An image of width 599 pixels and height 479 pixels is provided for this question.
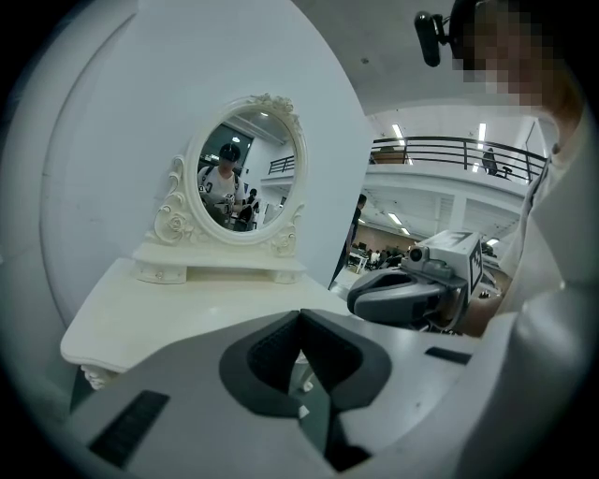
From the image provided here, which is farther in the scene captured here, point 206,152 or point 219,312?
point 206,152

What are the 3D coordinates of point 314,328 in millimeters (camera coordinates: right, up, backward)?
(12, -60, -86)

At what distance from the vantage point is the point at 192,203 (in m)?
0.444

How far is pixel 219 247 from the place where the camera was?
561 mm

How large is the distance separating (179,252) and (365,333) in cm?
59.3

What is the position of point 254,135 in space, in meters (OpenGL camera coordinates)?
(-0.195, 0.476, -0.542)

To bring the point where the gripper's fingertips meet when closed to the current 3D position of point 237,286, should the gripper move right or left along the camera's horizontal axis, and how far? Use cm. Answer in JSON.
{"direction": "left", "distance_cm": 24.9}

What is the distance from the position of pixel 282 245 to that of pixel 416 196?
135.96 inches

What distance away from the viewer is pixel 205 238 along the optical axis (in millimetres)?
518

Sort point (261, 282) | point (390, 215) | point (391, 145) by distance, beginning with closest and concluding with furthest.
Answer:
1. point (261, 282)
2. point (391, 145)
3. point (390, 215)

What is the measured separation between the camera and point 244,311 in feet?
1.348

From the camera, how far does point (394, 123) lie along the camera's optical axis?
333.6 centimetres

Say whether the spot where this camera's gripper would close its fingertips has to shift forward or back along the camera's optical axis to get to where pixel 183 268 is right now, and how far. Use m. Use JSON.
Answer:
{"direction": "forward", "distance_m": 0.290}

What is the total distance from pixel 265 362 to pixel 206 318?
374 millimetres

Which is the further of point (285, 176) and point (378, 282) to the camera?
point (285, 176)

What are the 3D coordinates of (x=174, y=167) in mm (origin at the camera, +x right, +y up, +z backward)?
(-433, 255, -375)

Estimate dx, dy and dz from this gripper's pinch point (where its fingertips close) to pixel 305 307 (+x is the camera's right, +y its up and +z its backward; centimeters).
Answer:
(2.6, -22.0, -43.0)

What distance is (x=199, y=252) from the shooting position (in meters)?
0.495

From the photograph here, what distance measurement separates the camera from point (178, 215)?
42.6 cm

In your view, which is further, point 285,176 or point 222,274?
point 285,176

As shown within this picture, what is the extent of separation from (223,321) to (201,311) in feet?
0.239

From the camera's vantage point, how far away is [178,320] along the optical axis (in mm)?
268

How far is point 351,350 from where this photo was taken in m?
0.058

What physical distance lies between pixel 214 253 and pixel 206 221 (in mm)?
135

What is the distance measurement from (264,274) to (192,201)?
46.2 centimetres

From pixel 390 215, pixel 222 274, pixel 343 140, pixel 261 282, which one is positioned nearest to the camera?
pixel 222 274

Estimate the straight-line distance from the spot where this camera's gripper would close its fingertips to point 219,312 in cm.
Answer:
38.1
